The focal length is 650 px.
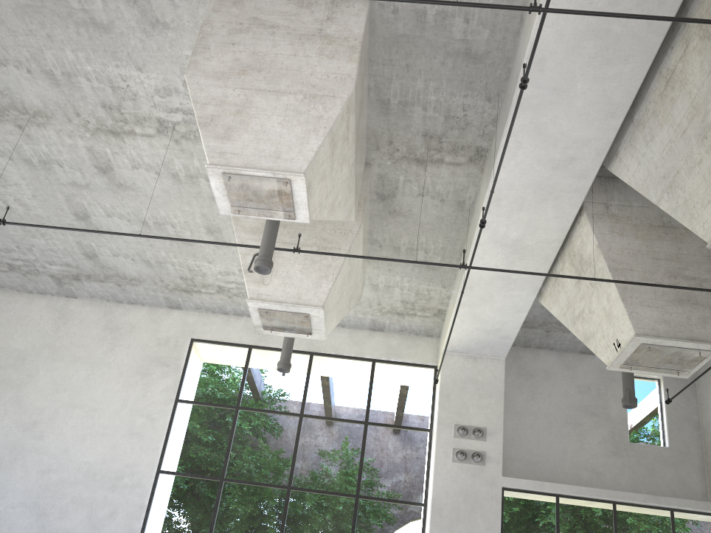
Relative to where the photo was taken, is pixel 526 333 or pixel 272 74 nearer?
pixel 272 74

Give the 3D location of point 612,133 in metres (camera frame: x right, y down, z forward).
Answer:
(3.29, -1.69, 8.65)

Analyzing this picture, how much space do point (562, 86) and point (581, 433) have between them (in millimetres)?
8823

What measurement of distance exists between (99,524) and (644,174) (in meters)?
12.1

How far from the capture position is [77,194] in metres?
12.5

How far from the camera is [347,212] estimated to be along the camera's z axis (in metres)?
8.98

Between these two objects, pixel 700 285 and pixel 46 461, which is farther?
pixel 46 461

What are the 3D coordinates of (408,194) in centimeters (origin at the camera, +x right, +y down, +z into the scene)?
(91, -121, 1130)

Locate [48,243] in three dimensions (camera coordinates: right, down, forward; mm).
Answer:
(-6635, -483, 14104)

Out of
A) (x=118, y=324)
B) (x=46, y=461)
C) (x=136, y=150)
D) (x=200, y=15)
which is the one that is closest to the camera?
(x=200, y=15)

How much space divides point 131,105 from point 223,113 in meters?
3.74

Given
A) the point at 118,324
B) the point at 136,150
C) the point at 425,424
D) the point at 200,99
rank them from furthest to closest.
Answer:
1. the point at 425,424
2. the point at 118,324
3. the point at 136,150
4. the point at 200,99

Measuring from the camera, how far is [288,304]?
9348 millimetres

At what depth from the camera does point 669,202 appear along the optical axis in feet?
26.2

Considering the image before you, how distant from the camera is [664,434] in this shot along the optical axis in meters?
14.4

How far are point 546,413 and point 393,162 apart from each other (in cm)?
729

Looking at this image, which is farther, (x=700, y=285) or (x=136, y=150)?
(x=136, y=150)

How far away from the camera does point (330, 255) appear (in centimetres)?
930

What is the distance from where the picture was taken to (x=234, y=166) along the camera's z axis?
693 centimetres

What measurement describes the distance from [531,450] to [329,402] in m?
19.0

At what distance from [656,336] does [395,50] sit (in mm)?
5187

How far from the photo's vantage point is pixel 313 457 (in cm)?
3105

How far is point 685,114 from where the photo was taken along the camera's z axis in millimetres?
7539
